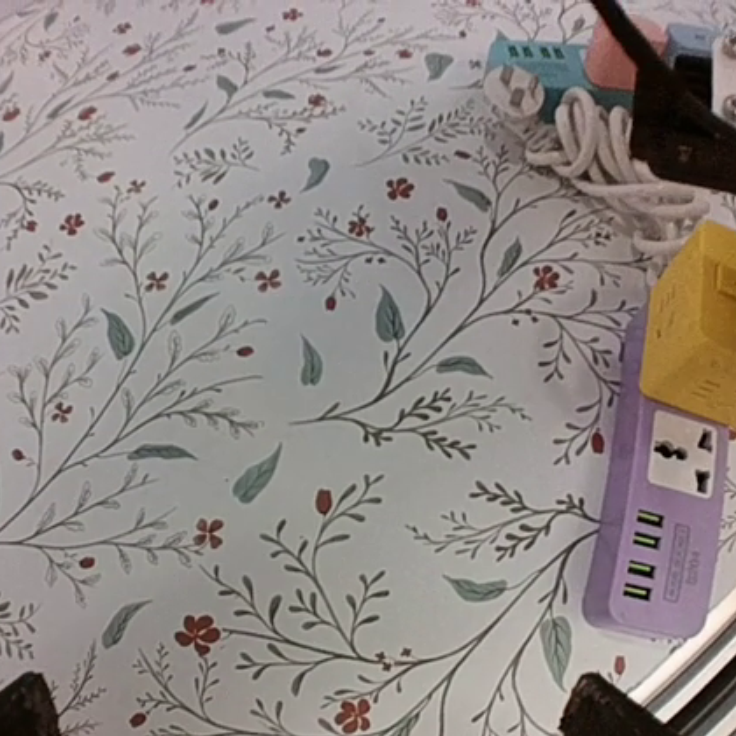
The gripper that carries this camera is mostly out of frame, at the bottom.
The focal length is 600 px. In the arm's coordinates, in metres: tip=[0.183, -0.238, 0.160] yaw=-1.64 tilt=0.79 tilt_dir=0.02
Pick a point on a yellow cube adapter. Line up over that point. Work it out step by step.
Yellow cube adapter: pixel (731, 307)
Spot straight below the gripper: (340, 660)
Offset right in the image ≈ 0.152 m
Offset up in the image ≈ 0.118 m
Image right, in the arm's axes = (cos(yaw), sin(yaw)) = (cos(-1.64), sin(-1.64)) = (-0.069, -0.998)
Image up, in the arm's axes = (-sin(yaw), cos(yaw)) = (0.998, -0.069)
Move = offset right × image right + offset up × image up = 0.152 × (-0.069, -0.998) + 0.118 × (0.998, -0.069) = (0.107, -0.160) m
New position = tip + move = (0.183, -0.238) + (0.107, -0.160) = (0.290, -0.398) m
Distance to move = √(0.107² + (-0.160)²) = 0.192 m
Lined up already (within 0.02 m)? 0.192 ≥ 0.02, so no
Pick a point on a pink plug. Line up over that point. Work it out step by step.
Pink plug: pixel (612, 69)
Spot straight below the gripper: (340, 660)
Offset right in the image ≈ 0.170 m
Offset up in the image ≈ 0.308 m
Image right, in the arm's axes = (cos(yaw), sin(yaw)) = (cos(-1.64), sin(-1.64)) = (-0.069, -0.998)
Image up, in the arm's axes = (-sin(yaw), cos(yaw)) = (0.998, -0.069)
Move = offset right × image right + offset up × image up = 0.170 × (-0.069, -0.998) + 0.308 × (0.998, -0.069) = (0.296, -0.191) m
New position = tip + move = (0.183, -0.238) + (0.296, -0.191) = (0.479, -0.429) m
Distance to move = √(0.296² + (-0.191)²) = 0.352 m
Lined up already (within 0.02 m)? 0.352 ≥ 0.02, so no
